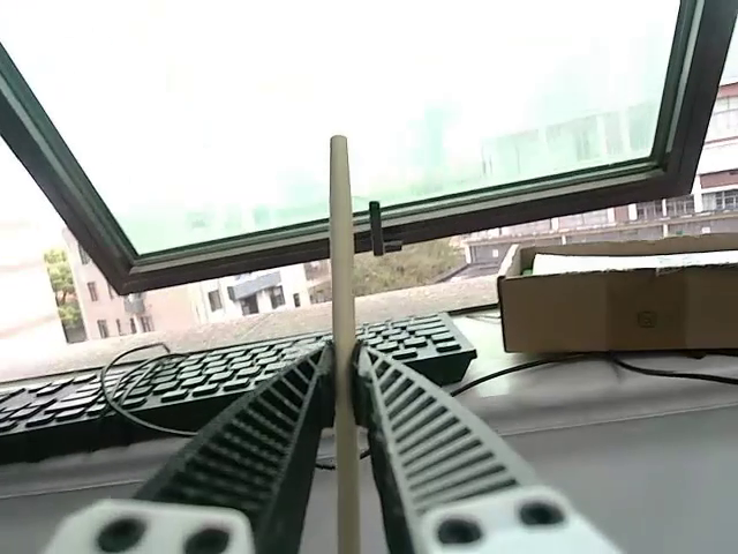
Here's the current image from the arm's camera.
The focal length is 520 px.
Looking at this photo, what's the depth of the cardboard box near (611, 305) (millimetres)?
Around 317 millimetres.
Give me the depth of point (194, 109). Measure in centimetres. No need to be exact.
Point (194, 109) sits about 47 centimetres away.
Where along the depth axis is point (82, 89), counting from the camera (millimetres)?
450 millimetres or so.
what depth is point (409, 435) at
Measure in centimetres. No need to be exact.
Maybe 9 centimetres.
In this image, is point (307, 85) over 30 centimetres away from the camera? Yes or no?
Yes.
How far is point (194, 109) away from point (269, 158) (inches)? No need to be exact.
Just about 3 inches.
